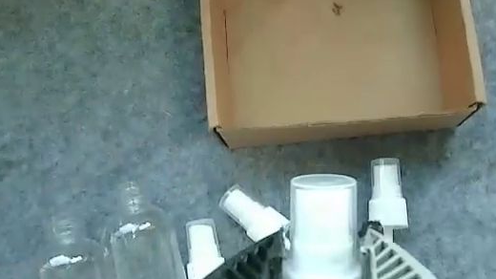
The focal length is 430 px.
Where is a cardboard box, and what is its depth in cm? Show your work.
Position in the image: (339, 128)
Edge pixels: (203, 51), (475, 32)
Size in pixels = sqrt((475 - 203)^2 + (51 - 32)^2) = 273 px
Physical size ≈ 15.3 cm
Distance = focal length * physical size / size in pixels = 430 * 15.3 / 273 = 24.1 cm
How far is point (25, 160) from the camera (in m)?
0.28
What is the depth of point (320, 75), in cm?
28.5
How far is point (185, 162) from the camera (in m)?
0.28
